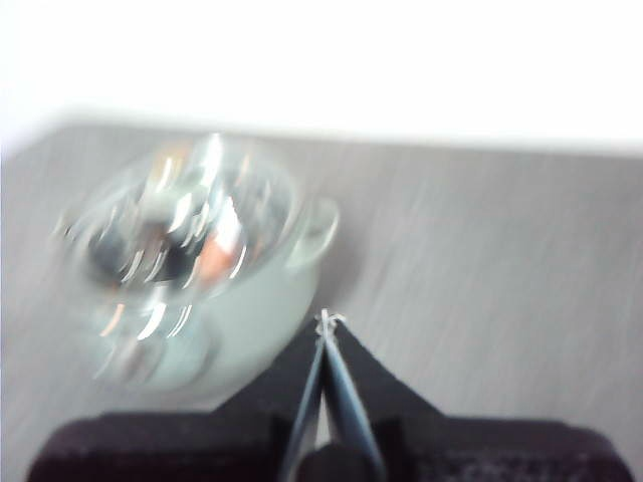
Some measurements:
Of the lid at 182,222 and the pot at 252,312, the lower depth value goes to the pot.
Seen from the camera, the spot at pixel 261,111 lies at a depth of 35 inches.
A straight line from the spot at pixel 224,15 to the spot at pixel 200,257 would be 19 inches long.
